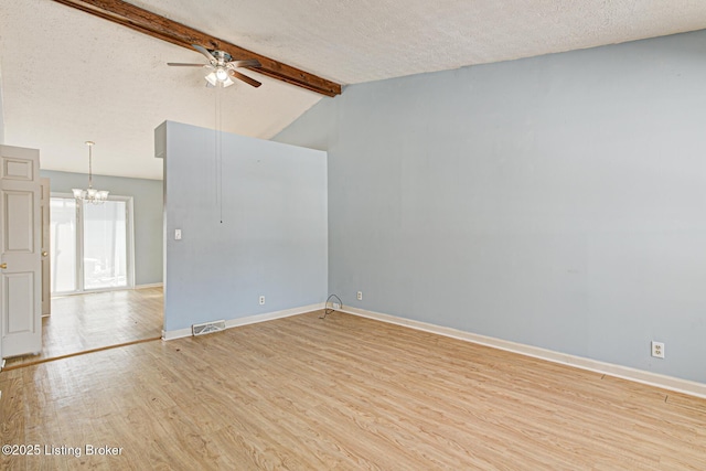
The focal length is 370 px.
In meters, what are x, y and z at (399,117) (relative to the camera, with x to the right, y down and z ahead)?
(0.63, -1.59, 4.93)

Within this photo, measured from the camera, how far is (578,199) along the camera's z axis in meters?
3.42

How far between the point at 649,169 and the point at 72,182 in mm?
9380

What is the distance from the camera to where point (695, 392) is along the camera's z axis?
2867mm

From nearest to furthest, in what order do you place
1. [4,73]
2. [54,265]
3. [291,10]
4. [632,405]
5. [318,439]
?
[318,439], [632,405], [291,10], [4,73], [54,265]

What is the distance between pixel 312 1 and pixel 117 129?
4.09 m

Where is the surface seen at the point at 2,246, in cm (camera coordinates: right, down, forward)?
(-330, 10, 344)

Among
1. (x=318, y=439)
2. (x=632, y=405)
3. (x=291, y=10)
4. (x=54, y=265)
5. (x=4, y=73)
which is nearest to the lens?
(x=318, y=439)

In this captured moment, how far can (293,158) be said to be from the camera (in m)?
5.54

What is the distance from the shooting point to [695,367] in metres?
2.88

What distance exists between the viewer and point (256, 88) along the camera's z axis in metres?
5.31

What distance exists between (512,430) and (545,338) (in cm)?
157

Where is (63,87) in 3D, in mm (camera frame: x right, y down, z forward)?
(-3472, -1772, 4379)

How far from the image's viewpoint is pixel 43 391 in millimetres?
2928

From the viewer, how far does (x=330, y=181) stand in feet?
19.4

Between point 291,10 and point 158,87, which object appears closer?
point 291,10

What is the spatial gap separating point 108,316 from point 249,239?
2640 mm

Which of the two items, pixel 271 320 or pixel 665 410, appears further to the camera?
pixel 271 320

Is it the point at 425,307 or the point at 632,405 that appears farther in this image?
the point at 425,307

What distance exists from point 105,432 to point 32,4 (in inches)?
145

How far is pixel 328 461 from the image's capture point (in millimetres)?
2059

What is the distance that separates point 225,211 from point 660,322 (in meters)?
4.69

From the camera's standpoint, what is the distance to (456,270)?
4.34 m
